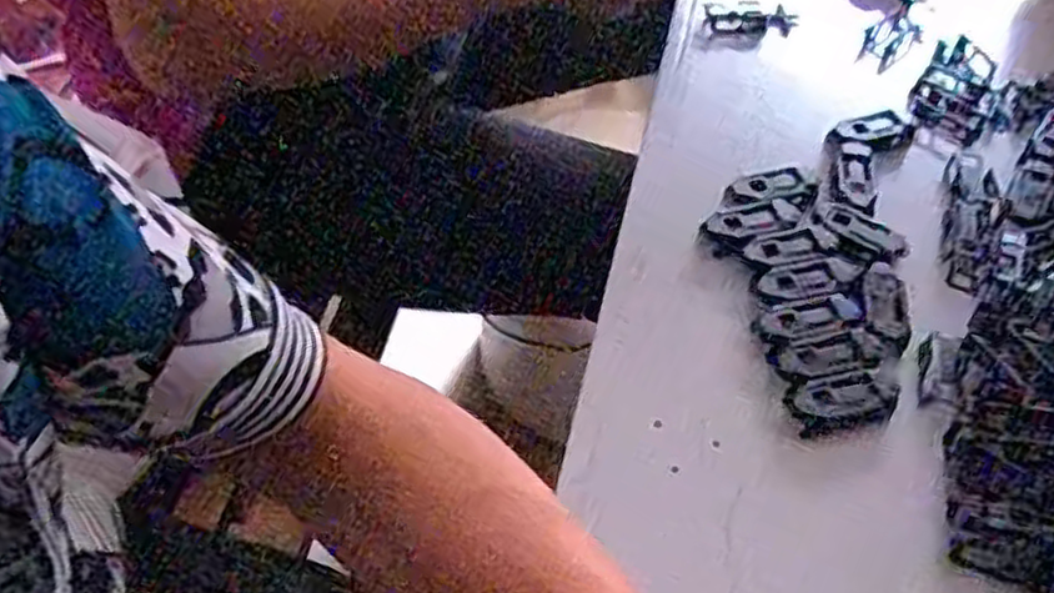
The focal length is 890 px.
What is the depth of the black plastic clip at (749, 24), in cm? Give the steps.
Edge pixels: (702, 17), (796, 24)
Real span ~ 6.2 cm
Span in pixels = sqrt((796 - 702)**2 + (24 - 17)**2) = 94 px
Depth = focal length * real span / span in pixels = 890 * 6.2 / 94 = 58.7 cm
